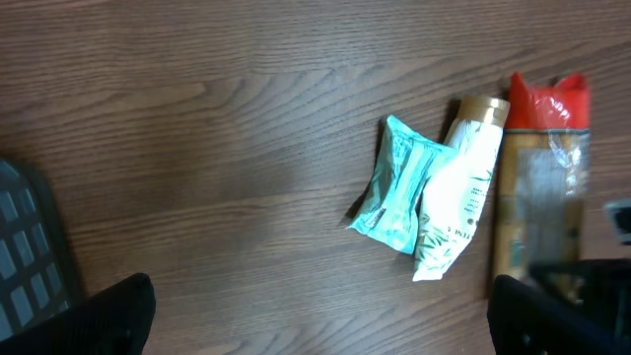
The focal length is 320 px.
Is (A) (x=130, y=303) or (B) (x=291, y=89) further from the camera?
(B) (x=291, y=89)

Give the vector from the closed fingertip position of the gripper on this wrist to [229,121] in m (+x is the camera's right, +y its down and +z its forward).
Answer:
(-0.089, -0.092, 0.233)

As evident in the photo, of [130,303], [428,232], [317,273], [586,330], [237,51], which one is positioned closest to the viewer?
[586,330]

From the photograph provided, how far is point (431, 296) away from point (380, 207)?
0.494 ft

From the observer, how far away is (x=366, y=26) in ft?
1.100

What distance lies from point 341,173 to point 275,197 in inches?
3.03

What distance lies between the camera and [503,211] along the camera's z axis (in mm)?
376

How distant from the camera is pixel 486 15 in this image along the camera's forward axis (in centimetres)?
35.4

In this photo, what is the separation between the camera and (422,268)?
34.4cm

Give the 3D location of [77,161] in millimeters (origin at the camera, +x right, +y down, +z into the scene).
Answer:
(-235, -17, 311)

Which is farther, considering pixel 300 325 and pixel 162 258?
pixel 300 325

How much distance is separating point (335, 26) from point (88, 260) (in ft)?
1.153

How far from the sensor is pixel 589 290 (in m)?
0.291

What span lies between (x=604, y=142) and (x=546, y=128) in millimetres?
132

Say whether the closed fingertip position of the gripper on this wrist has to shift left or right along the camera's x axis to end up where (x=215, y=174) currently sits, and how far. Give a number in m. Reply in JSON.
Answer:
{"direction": "left", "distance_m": 0.104}

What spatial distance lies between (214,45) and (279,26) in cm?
6.8

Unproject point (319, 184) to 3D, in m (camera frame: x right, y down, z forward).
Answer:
(0.003, 0.007, 0.352)

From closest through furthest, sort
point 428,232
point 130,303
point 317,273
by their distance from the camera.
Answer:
point 130,303
point 428,232
point 317,273

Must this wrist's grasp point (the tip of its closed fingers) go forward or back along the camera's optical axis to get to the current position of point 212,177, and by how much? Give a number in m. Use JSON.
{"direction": "forward", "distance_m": 0.238}

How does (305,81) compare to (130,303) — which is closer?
(130,303)

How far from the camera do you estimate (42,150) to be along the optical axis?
0.305 metres

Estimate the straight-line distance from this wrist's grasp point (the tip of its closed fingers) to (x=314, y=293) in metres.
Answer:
0.292

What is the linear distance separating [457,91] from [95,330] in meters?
0.382

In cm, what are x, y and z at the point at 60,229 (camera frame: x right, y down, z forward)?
(-25.5, 5.0, 31.5)

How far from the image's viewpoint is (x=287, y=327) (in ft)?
1.217

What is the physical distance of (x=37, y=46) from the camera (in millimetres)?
293

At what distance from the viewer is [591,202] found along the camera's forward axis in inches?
16.17
